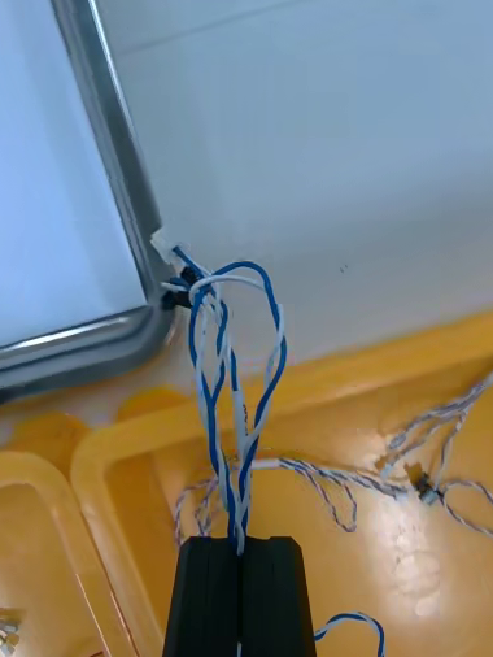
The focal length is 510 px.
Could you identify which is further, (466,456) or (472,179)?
(466,456)

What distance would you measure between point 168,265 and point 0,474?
122mm

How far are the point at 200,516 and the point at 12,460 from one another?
4.86 inches

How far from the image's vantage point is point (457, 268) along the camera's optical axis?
0.284m

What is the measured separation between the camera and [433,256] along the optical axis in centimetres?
28.2

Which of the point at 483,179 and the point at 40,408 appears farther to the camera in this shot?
the point at 40,408

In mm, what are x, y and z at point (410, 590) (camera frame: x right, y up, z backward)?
(103, -163, -327)

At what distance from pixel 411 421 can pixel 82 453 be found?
7.19 inches

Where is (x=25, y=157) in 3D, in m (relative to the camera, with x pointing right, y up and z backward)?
(-0.115, 0.089, -0.260)

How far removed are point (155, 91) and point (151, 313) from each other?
0.376 ft

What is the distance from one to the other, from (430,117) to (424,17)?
0.049 m

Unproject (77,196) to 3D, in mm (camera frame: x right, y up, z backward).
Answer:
(-89, 70, -266)

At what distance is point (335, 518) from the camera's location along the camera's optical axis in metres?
0.313

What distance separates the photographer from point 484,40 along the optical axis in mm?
257

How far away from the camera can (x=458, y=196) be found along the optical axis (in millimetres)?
275

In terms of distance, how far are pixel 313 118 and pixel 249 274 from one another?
89 mm

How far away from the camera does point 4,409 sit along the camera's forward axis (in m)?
0.293

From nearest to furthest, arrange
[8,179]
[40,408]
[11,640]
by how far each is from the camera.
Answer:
[8,179], [40,408], [11,640]

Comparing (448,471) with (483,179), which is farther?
(448,471)

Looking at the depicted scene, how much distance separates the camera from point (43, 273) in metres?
0.274

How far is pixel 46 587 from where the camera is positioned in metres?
0.319

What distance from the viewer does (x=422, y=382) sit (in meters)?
0.294

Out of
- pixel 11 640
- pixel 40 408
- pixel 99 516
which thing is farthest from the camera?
pixel 11 640
